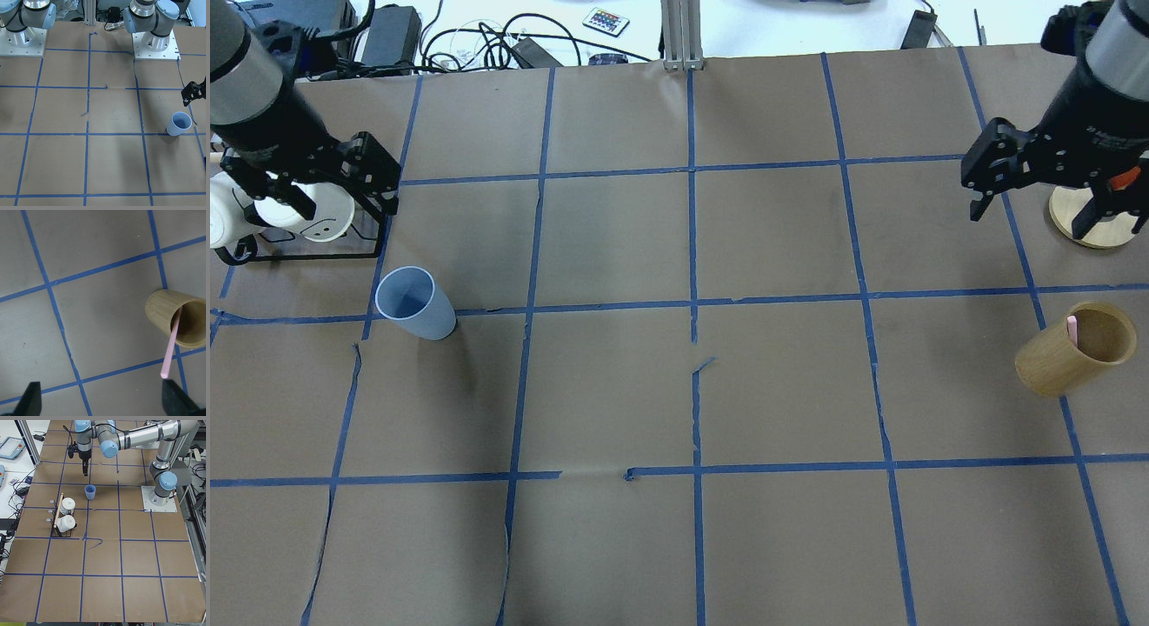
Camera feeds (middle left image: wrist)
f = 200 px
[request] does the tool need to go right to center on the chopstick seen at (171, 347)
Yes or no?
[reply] yes
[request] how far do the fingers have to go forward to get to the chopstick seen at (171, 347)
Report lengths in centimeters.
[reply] 12.4 centimeters
